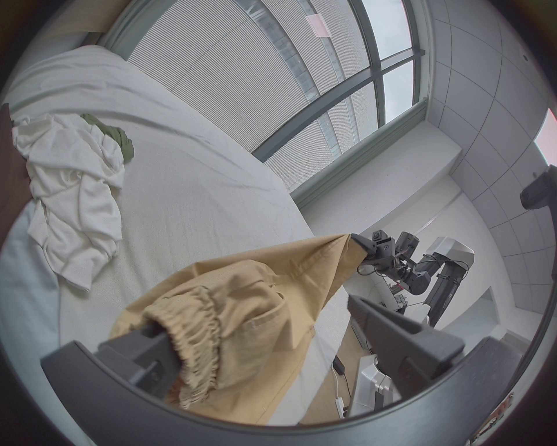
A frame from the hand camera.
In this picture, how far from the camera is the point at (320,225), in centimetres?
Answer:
210.3 cm
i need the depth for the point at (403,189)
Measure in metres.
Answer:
1.655 m
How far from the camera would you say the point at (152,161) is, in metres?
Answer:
0.277 m
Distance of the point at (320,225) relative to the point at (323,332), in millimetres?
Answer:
1756 mm
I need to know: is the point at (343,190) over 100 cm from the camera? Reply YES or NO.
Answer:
YES
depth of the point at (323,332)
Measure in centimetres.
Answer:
44.0 cm
